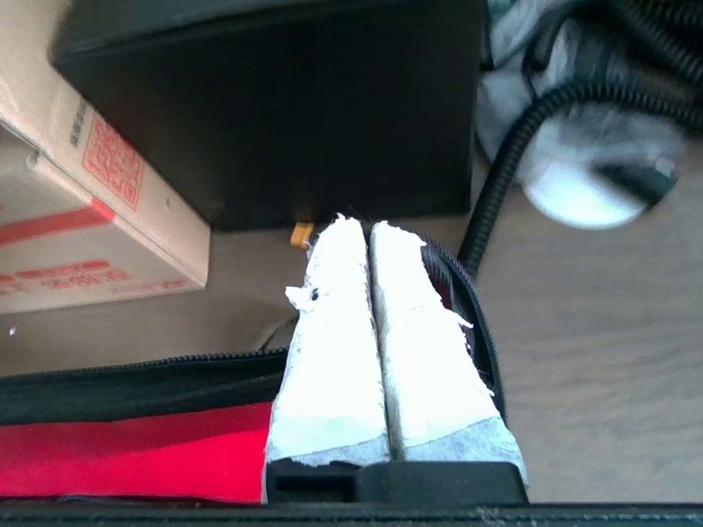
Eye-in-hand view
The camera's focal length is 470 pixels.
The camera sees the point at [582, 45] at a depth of 42.2 centimeters.
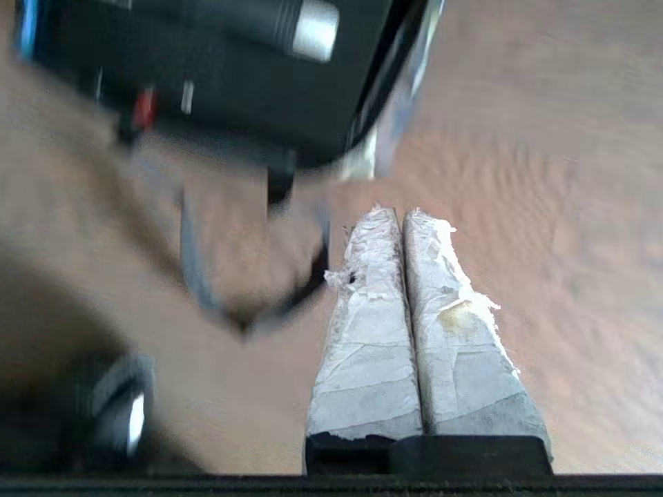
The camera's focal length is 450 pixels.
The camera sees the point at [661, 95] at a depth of 43.0 centimeters.
